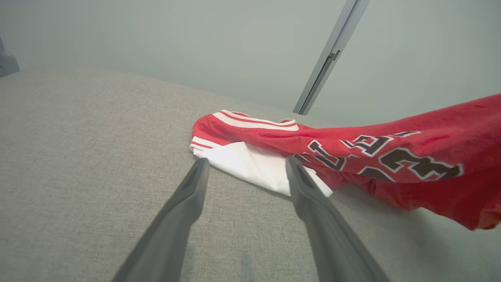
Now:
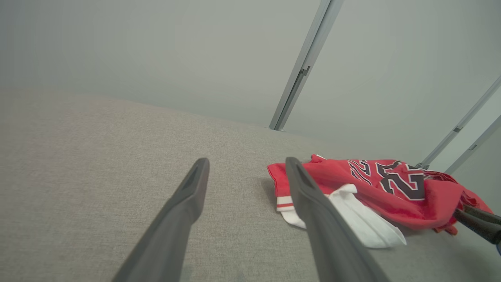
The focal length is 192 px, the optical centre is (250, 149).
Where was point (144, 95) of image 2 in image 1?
[173, 76]
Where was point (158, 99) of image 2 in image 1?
[186, 81]
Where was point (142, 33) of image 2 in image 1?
[174, 14]
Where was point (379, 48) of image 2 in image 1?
[417, 32]
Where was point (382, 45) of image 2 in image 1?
[420, 29]
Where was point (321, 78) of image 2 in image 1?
[350, 63]
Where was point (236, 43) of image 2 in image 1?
[265, 24]
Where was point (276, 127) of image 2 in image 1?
[300, 112]
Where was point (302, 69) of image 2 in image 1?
[331, 53]
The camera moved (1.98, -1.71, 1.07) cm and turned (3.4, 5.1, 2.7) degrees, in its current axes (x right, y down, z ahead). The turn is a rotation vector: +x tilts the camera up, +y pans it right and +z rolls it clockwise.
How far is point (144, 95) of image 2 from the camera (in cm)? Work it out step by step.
Match in image 1: (173, 76)
Lens distortion: small
With the camera's turn undone = (173, 76) rotated by (-3.4, -5.1, -2.7) degrees = (151, 90)
Disparity in x = 151 − 144 = 7 px, too small to triangulate
Estimated depth ≈ 62.6 cm
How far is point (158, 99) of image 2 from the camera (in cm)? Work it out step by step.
Match in image 1: (186, 81)
Lens distortion: small
With the camera's turn undone = (186, 81) rotated by (-3.4, -5.1, -2.7) degrees = (165, 95)
Disparity in x = 165 − 158 = 7 px, too small to triangulate
Estimated depth ≈ 64.4 cm
